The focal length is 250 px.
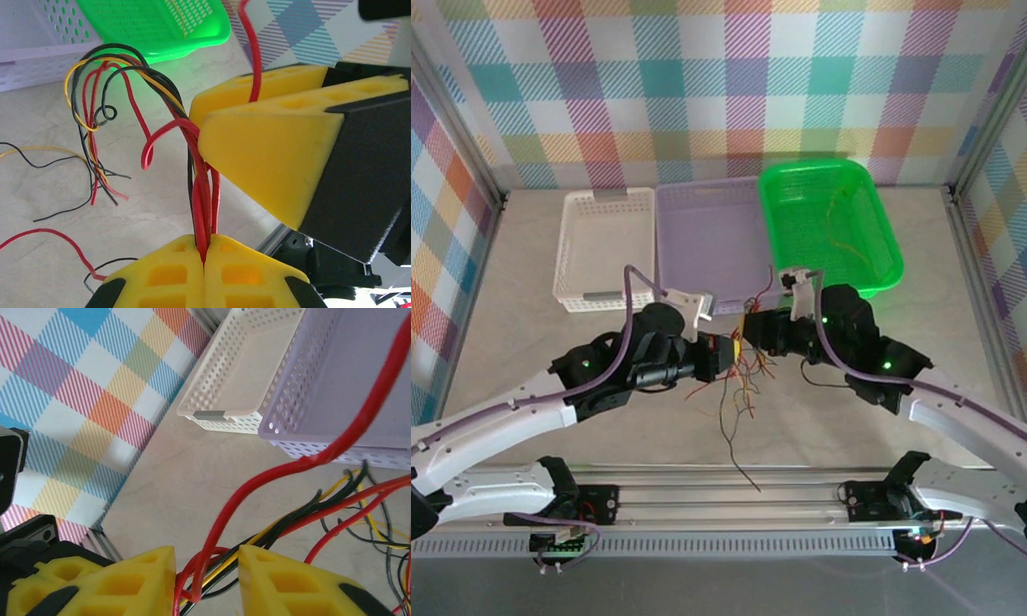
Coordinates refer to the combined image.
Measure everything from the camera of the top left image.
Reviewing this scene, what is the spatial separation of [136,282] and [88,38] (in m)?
0.30

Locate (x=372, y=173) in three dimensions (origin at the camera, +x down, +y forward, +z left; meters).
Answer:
(0.005, 0.065, -0.044)

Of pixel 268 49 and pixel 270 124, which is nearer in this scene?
pixel 270 124

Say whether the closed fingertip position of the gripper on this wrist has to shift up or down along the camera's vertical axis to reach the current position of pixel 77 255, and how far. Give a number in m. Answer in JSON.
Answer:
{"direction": "down", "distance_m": 0.071}

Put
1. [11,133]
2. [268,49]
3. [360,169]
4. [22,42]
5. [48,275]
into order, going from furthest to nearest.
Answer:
[268,49], [22,42], [11,133], [48,275], [360,169]

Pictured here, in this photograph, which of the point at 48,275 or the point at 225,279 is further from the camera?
the point at 48,275

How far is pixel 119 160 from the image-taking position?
33.0 cm

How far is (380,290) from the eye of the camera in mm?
310

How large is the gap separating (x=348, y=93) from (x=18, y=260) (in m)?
0.29

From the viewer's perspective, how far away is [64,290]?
0.812ft

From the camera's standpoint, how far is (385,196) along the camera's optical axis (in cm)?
6.9

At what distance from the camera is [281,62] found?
0.66 meters

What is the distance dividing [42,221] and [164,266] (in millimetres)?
242

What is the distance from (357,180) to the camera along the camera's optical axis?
0.07m

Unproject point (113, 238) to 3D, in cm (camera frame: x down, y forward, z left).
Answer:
(9.8, 29.2, 10.3)

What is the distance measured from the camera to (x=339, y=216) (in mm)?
69

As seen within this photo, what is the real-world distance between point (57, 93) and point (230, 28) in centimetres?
29.1

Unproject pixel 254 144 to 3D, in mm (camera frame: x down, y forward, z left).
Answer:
(-3, 70, -15)

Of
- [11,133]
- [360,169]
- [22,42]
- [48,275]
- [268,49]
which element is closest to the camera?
[360,169]

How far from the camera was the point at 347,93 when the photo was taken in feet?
0.24

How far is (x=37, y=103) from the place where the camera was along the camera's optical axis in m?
0.29

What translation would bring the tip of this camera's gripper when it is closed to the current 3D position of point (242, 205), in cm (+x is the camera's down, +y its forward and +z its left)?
(5.3, 34.9, -7.0)

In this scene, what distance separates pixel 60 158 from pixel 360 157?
0.988 ft

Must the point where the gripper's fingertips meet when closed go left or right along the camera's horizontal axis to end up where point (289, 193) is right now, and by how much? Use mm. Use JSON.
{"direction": "right", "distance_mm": 23}

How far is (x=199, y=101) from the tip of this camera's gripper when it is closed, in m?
0.06

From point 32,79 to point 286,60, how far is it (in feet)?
1.89

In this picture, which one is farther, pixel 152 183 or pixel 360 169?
pixel 152 183
